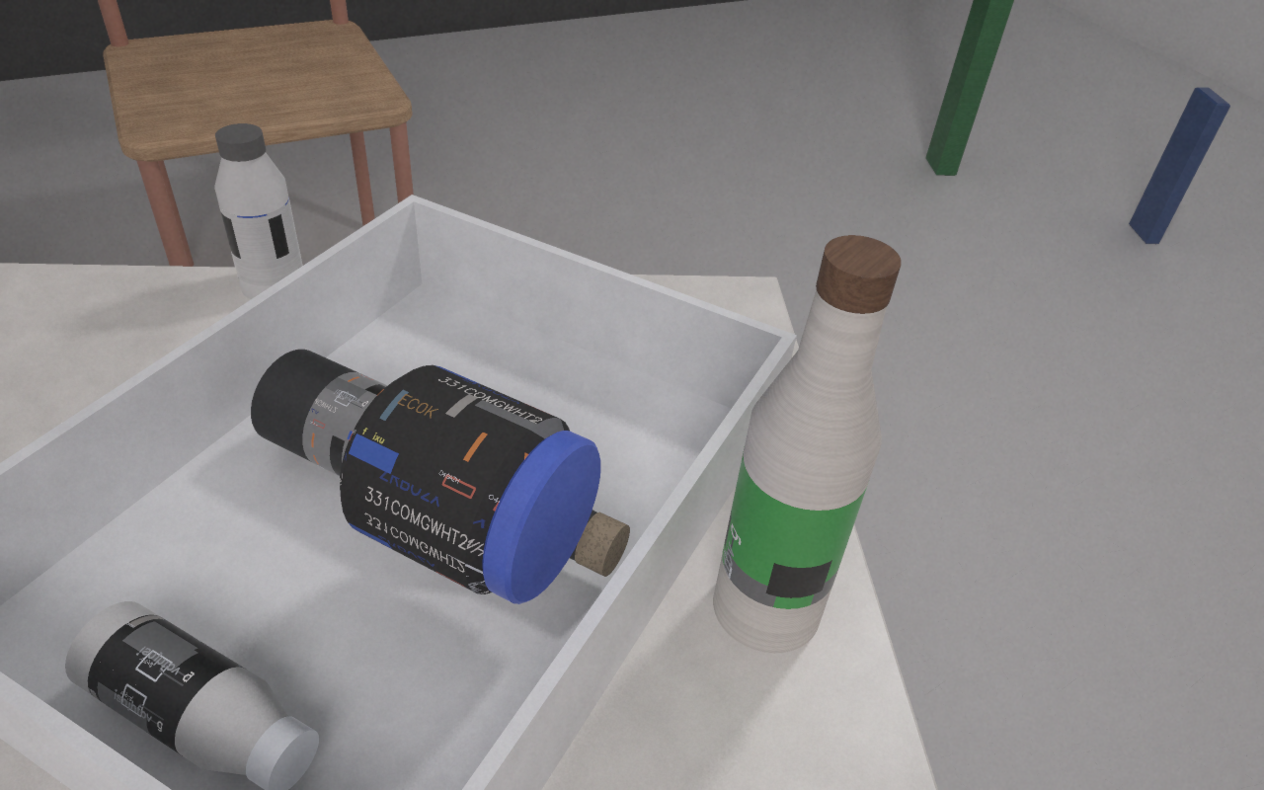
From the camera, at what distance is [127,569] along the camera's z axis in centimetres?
50.3

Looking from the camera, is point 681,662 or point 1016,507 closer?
point 681,662

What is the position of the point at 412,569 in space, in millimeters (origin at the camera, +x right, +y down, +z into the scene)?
(-122, 97, 516)

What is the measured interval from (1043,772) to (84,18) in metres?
2.80

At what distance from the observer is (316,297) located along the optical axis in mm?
613

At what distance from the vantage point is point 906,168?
2457 millimetres

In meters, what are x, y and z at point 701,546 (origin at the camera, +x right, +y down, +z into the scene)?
(0.041, 0.089, 0.545)

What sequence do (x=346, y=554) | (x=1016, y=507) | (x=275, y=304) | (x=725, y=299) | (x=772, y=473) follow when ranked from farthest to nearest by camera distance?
(x=1016, y=507) → (x=725, y=299) → (x=275, y=304) → (x=346, y=554) → (x=772, y=473)

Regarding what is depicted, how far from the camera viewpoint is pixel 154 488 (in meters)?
0.55

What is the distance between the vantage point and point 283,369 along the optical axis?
0.54 m

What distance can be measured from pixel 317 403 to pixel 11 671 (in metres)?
0.20

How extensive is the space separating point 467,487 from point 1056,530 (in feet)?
4.54

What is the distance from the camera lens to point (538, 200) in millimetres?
2207

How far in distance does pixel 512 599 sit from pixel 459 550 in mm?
35

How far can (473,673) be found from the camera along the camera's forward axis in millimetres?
470

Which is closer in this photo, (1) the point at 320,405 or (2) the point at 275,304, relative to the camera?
(1) the point at 320,405

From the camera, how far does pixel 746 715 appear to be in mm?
466
